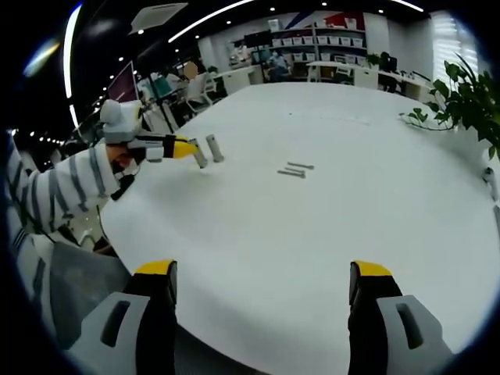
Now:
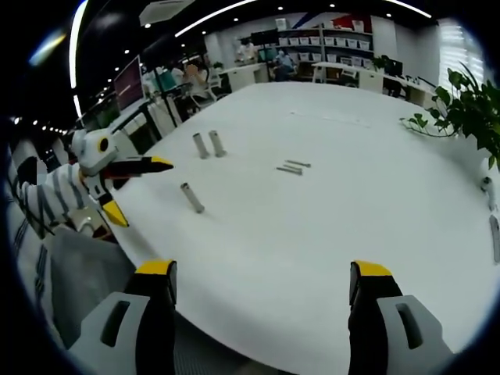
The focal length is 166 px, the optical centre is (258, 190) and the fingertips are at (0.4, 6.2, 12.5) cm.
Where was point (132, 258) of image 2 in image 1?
[131, 270]
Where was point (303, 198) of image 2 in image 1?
[307, 201]
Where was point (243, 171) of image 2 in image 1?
[243, 176]
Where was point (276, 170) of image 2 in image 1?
[278, 173]
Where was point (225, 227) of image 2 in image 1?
[227, 234]
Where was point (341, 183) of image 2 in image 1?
[345, 184]
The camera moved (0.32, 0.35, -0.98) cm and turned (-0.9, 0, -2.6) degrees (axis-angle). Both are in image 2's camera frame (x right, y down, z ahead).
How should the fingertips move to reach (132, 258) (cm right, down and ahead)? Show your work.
Match in image 1: (131, 270)
Lens distortion: too large to triangulate
Depth ≈ 22.1 cm
Right of the camera ≈ -23.2 cm
Down from the camera ≈ 12.6 cm
Offset = (right, down, depth) − fingertips = (-23.2, 12.6, 22.1) − (0.4, 6.2, 12.5) = (-23.6, 6.4, 9.6) cm
Between the fingers? no
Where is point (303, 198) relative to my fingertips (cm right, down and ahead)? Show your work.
Match in image 1: (307, 201)
Lens distortion: small
Corrected for the turn = (307, 201) rotated by (0.9, 0, 2.6) degrees = (306, 201)
Disparity in x = 306 − 303 = 3 px, too small to triangulate
Depth ≈ 25.9 cm
Right of the camera ≈ 7.3 cm
Down from the camera ≈ 1.2 cm
Offset = (right, down, depth) − fingertips = (7.3, 1.2, 25.9) − (0.4, 6.2, 12.5) = (6.9, -5.0, 13.4) cm
Between the fingers? no
